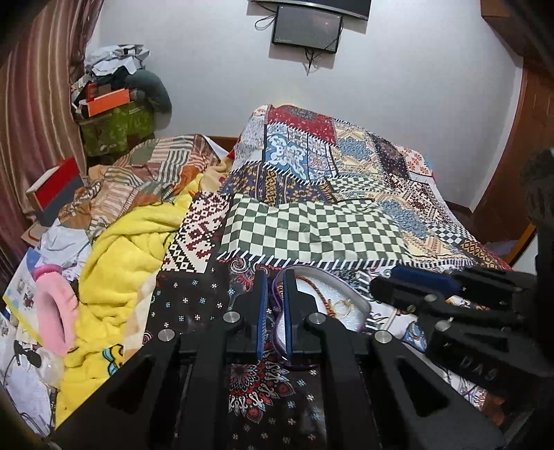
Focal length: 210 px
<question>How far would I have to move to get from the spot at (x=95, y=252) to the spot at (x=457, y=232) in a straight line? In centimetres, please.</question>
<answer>The distance is about 82.3 cm.</answer>
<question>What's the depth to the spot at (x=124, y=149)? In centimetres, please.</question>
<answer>Maybe 100.6 cm.</answer>
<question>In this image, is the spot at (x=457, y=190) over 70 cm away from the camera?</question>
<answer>Yes</answer>
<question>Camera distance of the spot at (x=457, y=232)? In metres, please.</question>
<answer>The camera is 0.444 m from the spot at (x=457, y=232).</answer>
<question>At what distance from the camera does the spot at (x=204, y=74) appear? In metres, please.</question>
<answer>It's roughly 1.110 m from the lens.</answer>
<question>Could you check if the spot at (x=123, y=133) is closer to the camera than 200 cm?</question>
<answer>Yes</answer>
